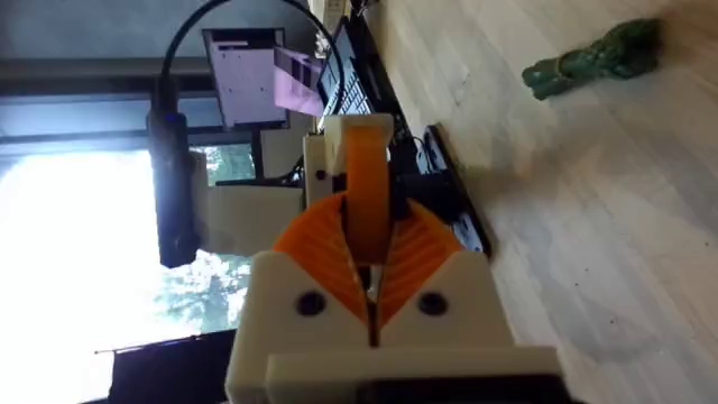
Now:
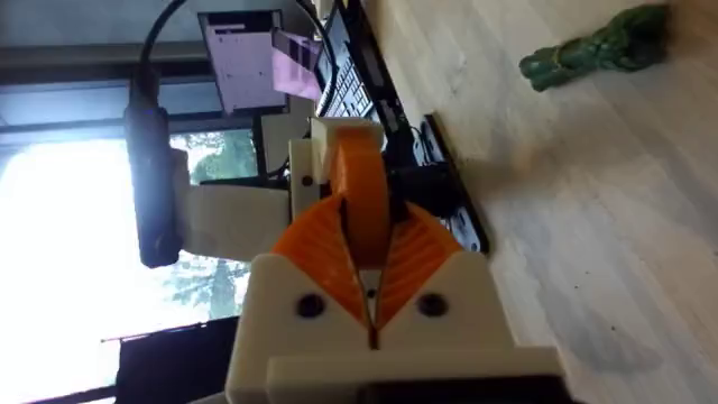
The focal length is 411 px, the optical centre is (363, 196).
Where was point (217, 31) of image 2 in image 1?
[220, 48]
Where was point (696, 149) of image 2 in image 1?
[687, 149]
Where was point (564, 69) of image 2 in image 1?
[564, 77]
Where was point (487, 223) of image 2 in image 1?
[489, 228]
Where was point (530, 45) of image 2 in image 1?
[530, 58]
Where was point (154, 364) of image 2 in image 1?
[147, 377]
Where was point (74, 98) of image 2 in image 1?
[75, 110]
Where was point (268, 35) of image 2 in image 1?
[271, 52]
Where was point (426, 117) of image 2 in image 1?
[430, 127]
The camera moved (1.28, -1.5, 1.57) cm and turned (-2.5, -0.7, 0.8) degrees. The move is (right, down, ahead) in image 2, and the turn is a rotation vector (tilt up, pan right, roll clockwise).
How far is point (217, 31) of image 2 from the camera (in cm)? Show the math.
Same point in image 1: (220, 48)
Lens distortion: small
Without the rotation = (220, 48) rotated by (2.5, 0.7, -0.8) degrees = (221, 30)
Disparity in x = 221 - 217 = 4 px, too small to triangulate
Depth by eye ≈ 191.1 cm
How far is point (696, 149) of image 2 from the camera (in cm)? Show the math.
Same point in image 1: (687, 149)
Lens distortion: small
Without the rotation = (687, 149) rotated by (2.5, 0.7, -0.8) degrees = (696, 126)
Disparity in y = 126 - 149 = -23 px
Pixels from centre = 126 - 196 = -70 px
Depth = (focal length × move down - pixels from centre × move ahead) / disparity = (411 × (-1.5) - (-70) × 1.57) / (-23) = (-616.5 - (-109.9)) / (-23) = -506.6 / (-23) = 22.0 cm
